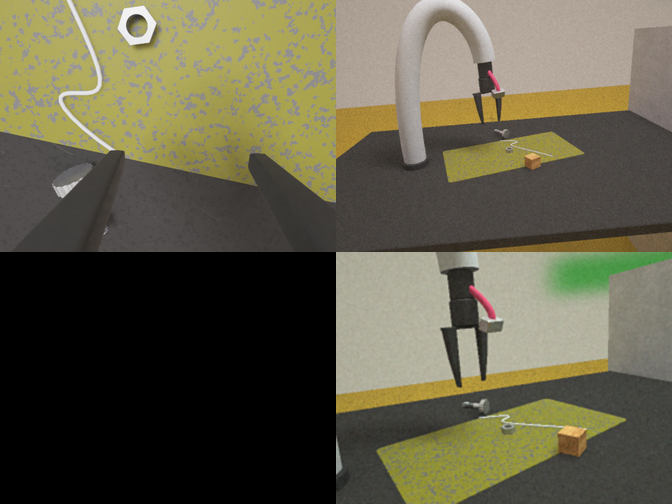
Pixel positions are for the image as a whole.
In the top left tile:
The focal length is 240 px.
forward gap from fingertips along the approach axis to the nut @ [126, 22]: 9 cm
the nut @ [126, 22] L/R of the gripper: left
